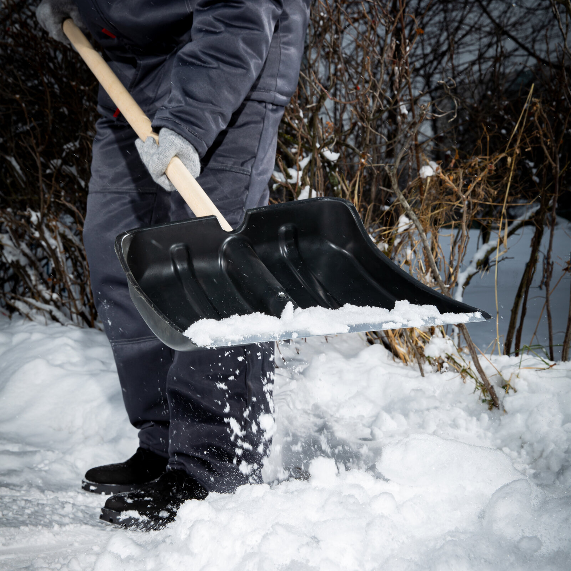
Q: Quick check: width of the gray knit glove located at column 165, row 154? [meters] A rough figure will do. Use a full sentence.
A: The gray knit glove located at column 165, row 154 measures 0.1 meters across.
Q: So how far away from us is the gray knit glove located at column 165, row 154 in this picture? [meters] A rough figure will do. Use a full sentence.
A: The distance from the camera to the gray knit glove located at column 165, row 154 is 1.4 meters.
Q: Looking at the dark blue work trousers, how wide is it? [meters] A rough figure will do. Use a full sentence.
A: The dark blue work trousers is approximately 0.4 meters in width.
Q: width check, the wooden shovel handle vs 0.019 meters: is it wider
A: yes
